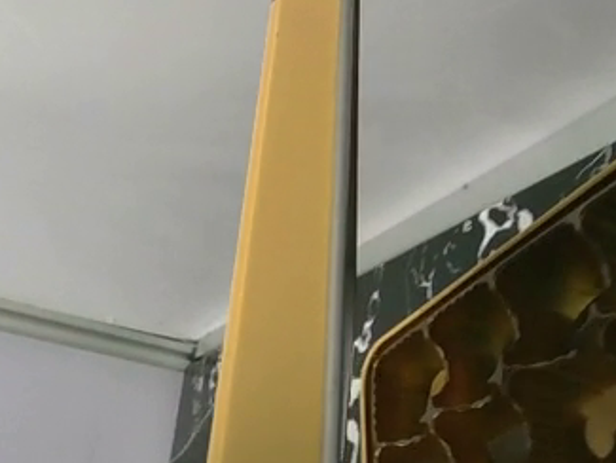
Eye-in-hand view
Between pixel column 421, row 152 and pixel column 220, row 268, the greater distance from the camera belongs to pixel column 220, row 268.
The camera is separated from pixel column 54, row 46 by 373 mm.
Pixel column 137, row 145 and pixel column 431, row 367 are 230 mm apart.
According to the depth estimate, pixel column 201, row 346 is 810 mm from the camera.
